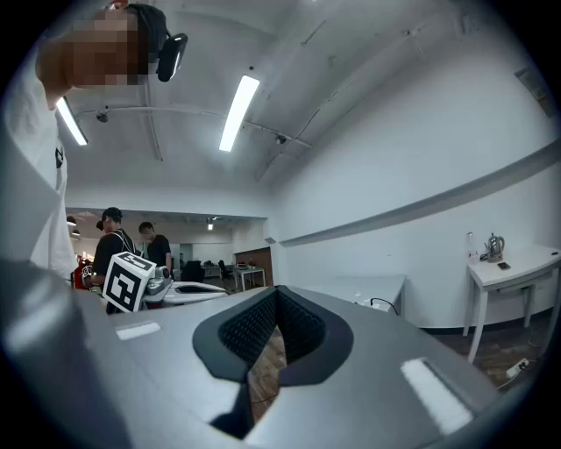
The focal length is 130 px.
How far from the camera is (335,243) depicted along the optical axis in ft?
6.747

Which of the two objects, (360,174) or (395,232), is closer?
(395,232)

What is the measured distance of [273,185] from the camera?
3611mm

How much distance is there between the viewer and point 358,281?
4.523ft

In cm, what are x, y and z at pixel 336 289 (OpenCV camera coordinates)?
(59.6, 72.5, 127.5)

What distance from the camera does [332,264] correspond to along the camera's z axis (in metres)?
2.063

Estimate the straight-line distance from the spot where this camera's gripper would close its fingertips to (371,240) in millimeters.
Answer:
1880

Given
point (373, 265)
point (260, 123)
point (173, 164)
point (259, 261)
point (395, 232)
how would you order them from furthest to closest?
point (259, 261) → point (173, 164) → point (260, 123) → point (373, 265) → point (395, 232)

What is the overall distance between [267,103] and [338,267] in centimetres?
279.0

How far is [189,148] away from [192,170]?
22.87 inches

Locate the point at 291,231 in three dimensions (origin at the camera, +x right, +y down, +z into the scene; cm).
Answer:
(22.9, 18.0, 286.3)

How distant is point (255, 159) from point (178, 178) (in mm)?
1875

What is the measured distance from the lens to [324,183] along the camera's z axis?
2.086 meters

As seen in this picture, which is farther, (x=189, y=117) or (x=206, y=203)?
(x=206, y=203)

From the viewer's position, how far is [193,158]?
2.546 metres

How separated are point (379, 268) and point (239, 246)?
5.879 metres

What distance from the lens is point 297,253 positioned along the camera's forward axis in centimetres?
288.9

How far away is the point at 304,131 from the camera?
2017 millimetres

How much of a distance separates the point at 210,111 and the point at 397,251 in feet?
10.419

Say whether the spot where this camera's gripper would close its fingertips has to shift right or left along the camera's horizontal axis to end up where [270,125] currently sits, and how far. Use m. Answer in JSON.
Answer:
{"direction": "left", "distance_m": 0.180}

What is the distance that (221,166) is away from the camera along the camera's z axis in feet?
9.826

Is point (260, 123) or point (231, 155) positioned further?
point (231, 155)

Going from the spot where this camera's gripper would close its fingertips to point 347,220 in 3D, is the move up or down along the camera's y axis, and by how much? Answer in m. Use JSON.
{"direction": "up", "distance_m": 0.085}

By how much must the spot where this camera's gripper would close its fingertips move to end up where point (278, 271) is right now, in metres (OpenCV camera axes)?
(-0.061, 1.175, 3.101)

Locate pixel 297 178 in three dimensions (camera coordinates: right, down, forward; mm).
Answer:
(356, -953, 2729)

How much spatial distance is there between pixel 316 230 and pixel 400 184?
1.427 m

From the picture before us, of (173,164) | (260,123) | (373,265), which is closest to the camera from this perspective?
(373,265)
